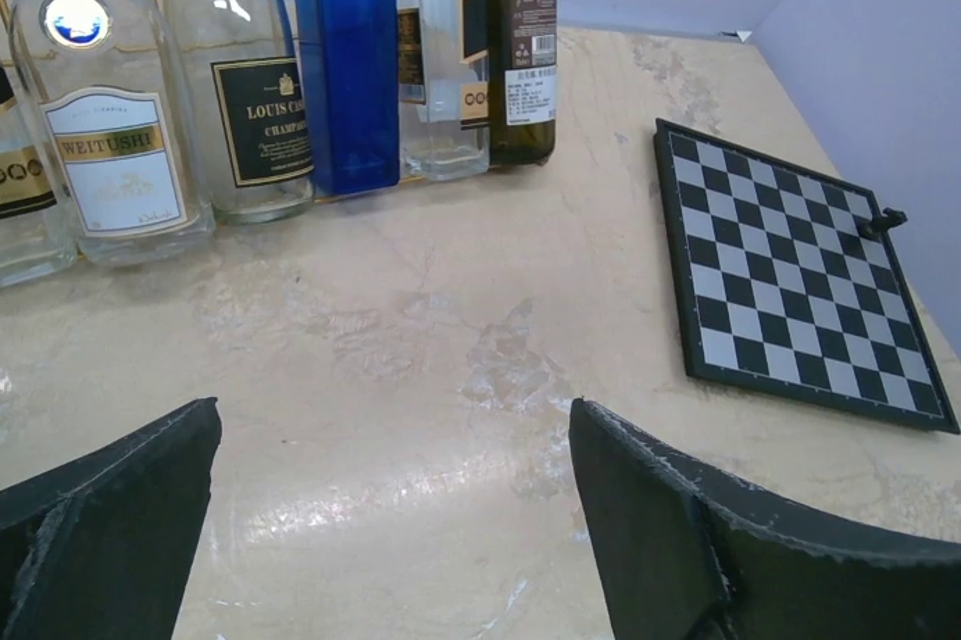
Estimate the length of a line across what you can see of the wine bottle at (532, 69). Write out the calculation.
Physical span ~ 5.7 cm
Endpoints: (493, 69), (556, 69)
Span in the image = 556 - 493 = 63 px
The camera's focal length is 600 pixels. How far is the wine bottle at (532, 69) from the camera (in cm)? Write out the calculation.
Distance from the camera = focal length * physical span / span in the image = 600 * 5.7 / 63 = 54.3 cm
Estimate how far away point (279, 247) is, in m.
0.48
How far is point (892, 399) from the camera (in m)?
0.58
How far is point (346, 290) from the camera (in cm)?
47.7
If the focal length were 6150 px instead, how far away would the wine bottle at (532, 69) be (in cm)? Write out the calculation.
Distance from the camera = focal length * physical span / span in the image = 6150 * 5.7 / 63 = 556.4 cm
